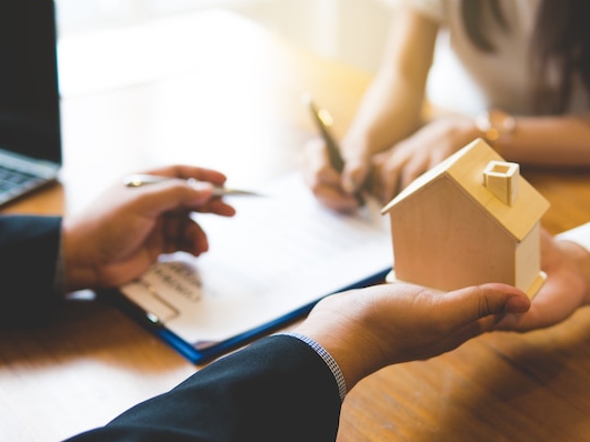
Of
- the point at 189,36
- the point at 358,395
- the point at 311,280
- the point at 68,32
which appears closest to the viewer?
the point at 358,395

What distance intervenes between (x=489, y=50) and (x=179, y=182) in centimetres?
83

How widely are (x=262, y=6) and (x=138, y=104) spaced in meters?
1.85

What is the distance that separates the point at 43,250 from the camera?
0.76m

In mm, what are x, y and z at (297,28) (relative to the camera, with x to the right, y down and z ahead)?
(11, -895, 3085)

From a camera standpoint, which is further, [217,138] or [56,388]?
[217,138]

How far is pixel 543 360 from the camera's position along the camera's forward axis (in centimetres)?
66

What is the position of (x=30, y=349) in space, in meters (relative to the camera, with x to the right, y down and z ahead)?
(-0.28, 0.13, 0.70)

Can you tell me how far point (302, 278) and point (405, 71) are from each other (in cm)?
68

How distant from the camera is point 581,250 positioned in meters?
0.74

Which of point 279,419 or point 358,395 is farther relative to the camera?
point 358,395

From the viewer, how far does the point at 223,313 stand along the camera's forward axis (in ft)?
2.39

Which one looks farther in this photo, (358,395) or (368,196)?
(368,196)

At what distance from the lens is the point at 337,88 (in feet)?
4.36

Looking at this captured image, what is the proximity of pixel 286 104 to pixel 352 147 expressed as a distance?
9.5 inches

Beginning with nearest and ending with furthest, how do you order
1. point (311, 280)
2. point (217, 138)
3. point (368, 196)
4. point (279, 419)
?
1. point (279, 419)
2. point (311, 280)
3. point (368, 196)
4. point (217, 138)

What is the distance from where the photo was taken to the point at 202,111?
1249mm

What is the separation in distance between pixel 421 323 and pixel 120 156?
685mm

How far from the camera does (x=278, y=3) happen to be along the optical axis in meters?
2.99

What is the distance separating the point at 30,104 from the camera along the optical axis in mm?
1004

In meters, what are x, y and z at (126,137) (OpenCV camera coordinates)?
(-0.29, -0.15, 1.16)

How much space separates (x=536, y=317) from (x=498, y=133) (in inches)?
18.7

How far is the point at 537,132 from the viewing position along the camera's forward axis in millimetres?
1063
